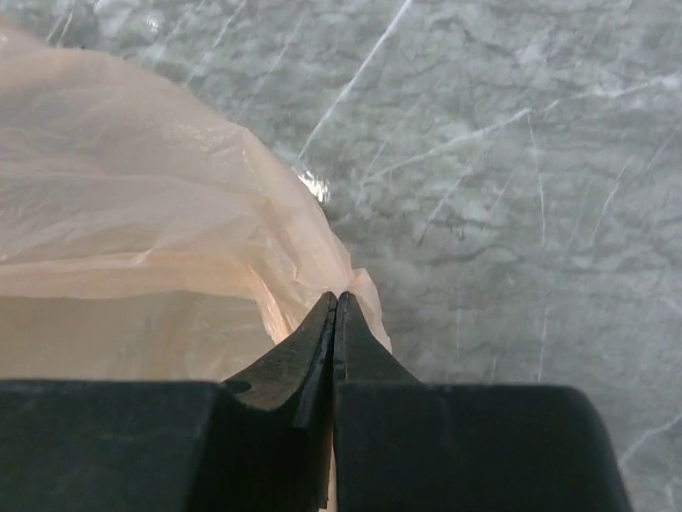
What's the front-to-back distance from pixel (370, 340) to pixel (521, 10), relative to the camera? Roughly 5.0 inches
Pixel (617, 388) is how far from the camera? Roughly 8.6 inches
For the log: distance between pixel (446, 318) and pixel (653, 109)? Roughly 5.8 inches
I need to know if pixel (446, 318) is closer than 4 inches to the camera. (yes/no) No
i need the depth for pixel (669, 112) Roughly 8.6 inches
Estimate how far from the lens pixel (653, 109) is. Roughly 8.7 inches
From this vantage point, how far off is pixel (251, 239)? Roughly 8.5 inches
